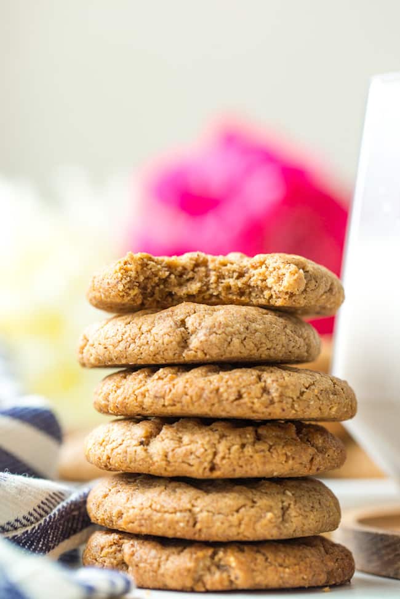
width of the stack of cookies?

0.069m

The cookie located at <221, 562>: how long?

0.069m

